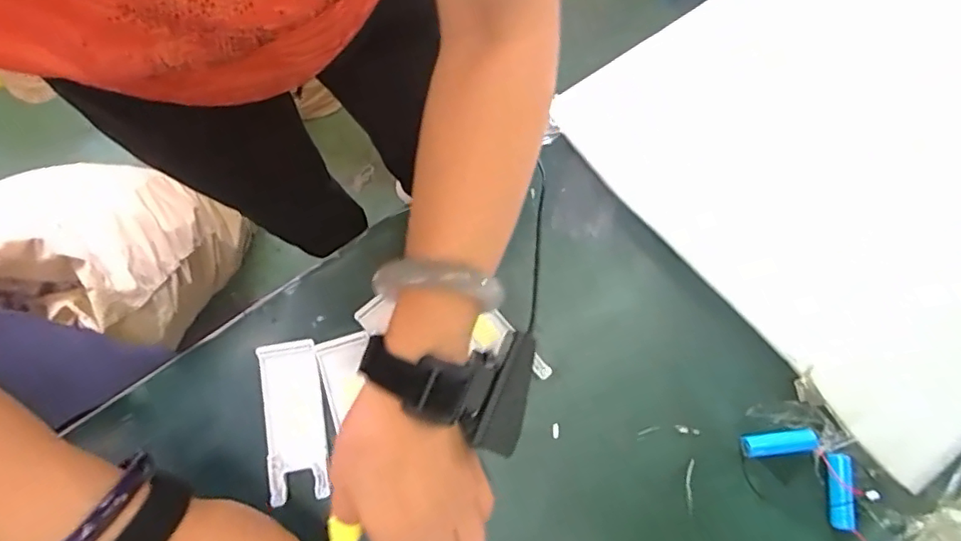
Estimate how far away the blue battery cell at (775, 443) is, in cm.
40.7
